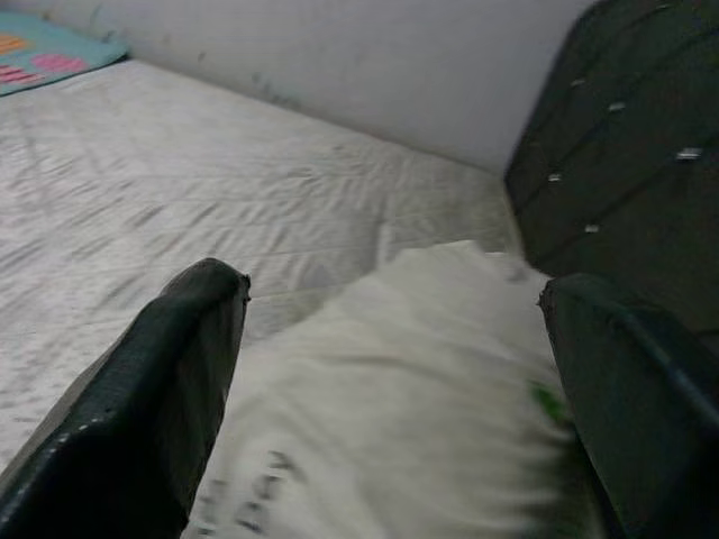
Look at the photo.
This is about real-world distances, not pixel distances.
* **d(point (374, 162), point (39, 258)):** 80.4 cm
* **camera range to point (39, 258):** 61.6 cm
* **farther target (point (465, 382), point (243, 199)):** Point (243, 199)
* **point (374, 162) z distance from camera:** 121.5 cm
